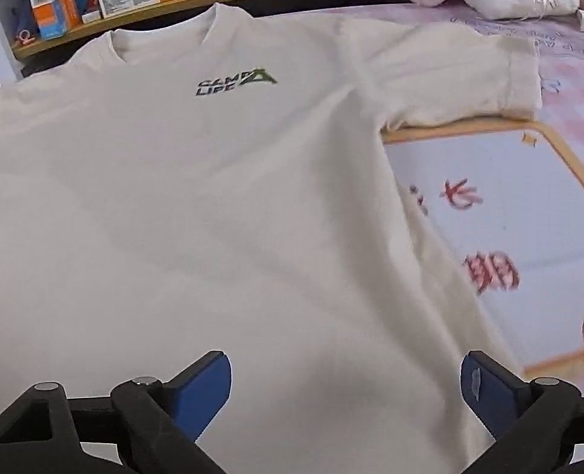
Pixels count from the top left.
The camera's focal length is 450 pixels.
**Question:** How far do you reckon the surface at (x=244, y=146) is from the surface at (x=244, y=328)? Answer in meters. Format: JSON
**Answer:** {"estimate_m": 0.156}

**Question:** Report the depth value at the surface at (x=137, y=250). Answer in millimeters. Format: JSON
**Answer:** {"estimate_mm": 268}

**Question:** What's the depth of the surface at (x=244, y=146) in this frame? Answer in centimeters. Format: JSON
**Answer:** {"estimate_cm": 32.7}

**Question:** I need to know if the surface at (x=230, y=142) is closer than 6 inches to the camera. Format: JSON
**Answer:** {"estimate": false}

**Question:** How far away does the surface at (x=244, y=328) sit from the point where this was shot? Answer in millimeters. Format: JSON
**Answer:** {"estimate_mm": 218}

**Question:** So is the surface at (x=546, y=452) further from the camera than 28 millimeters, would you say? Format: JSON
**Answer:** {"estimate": true}

